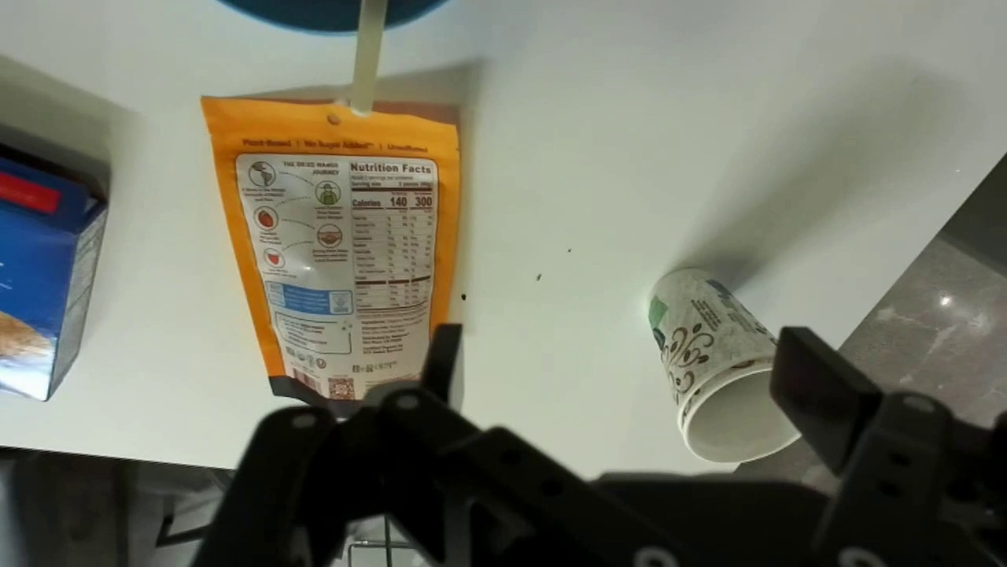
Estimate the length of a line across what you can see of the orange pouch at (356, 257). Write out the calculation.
Actual span ≈ 13.8 cm
Opposite edges: (234, 254), (455, 260)
Apparent span = √((455 − 234)² + (260 − 254)²) = 221 px
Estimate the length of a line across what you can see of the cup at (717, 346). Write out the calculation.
Actual span ≈ 13.8 cm
Opposite edges: (695, 267), (750, 461)
Apparent span = √((750 − 695)² + (461 − 267)²) = 202 px
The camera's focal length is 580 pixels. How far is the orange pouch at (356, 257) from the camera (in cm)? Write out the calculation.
Depth = focal length × actual span ÷ apparent span = 580 × 13.8 ÷ 221 = 36.2 cm
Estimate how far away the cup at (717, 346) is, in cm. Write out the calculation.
Depth = focal length × actual span ÷ apparent span = 580 × 13.8 ÷ 202 = 39.6 cm
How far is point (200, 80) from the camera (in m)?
0.317
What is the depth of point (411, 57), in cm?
32.3
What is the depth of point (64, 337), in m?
0.359
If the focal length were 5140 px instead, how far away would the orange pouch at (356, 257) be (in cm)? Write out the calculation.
Depth = focal length × actual span ÷ apparent span = 5140 × 13.8 ÷ 221 = 321.0 cm
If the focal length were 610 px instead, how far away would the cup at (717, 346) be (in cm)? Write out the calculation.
Depth = focal length × actual span ÷ apparent span = 610 × 13.8 ÷ 202 = 41.7 cm
